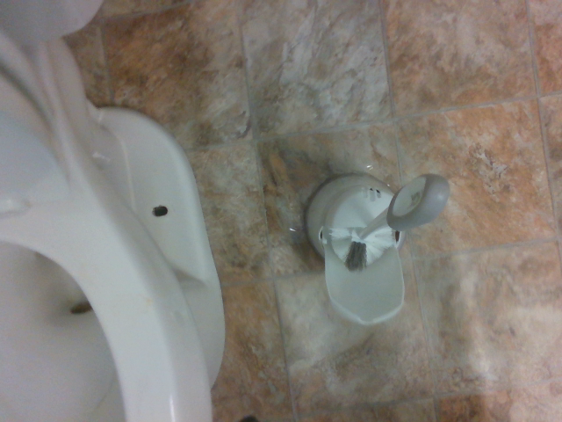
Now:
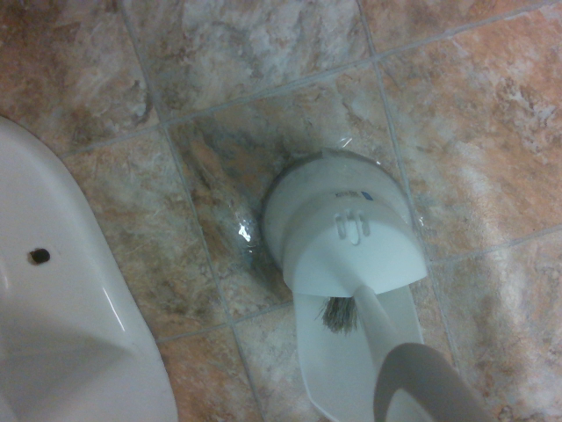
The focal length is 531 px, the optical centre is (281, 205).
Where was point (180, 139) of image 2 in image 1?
[263, 150]
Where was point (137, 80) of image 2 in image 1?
[244, 110]
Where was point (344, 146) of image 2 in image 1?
[368, 171]
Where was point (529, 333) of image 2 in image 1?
[478, 319]
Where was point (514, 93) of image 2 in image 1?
[480, 153]
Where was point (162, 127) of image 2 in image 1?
[254, 142]
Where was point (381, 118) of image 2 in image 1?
[394, 156]
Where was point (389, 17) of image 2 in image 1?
[406, 95]
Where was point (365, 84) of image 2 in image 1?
[386, 134]
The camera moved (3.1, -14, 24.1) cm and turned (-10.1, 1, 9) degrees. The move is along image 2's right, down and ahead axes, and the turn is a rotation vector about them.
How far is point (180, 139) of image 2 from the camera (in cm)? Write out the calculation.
Same point in image 1: (263, 150)
Lens distortion: small
Corrected for the turn = (263, 150) rotated by (10.1, -1, -9) degrees = (237, 57)
Parallax in y = 57 - 139 = -82 px
Pixels from centre = 57 - 205 = -148 px
Depth = (focal length · move down - pixels from centre · move ahead) / parallax = (531 · (-14) - (-148) · 24.1) / (-82) = (-7434 - (-3566.8)) / (-82) = -3867.2 / (-82) = 47.2 cm
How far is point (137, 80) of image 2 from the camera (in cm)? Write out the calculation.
Same point in image 1: (244, 110)
Lens distortion: small
Corrected for the turn = (244, 110) rotated by (10.1, -1, -9) degrees = (210, 18)
Parallax in x = 210 - 137 = 73 px
Pixels from centre = 210 - 281 = -71 px
Depth = (focal length · move right - pixels from centre · move ahead) / parallax = (531 · 3.1 - (-71) · 24.1) / 73 = (1646.1 - (-1711.1)) / 73 = 3357.2 / 73 = 46.0 cm
